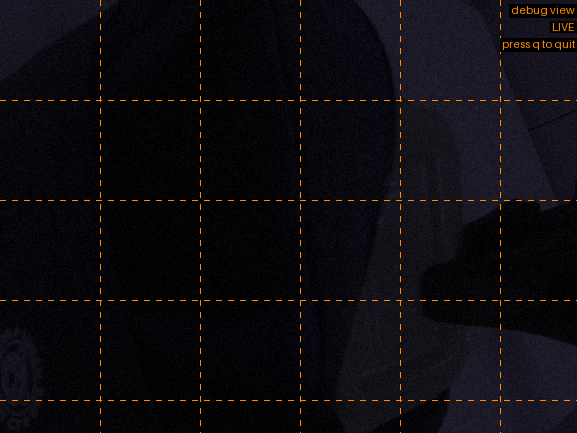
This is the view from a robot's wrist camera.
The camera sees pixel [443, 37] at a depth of 0.65 m.
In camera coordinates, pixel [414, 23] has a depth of 0.62 m.
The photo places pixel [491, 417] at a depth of 0.43 m.
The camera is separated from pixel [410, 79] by 0.57 m.
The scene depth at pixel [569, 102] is 0.63 m.
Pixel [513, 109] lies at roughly 0.69 m from the camera.
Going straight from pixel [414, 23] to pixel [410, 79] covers 0.11 m.
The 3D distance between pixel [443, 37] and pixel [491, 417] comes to 0.50 m.
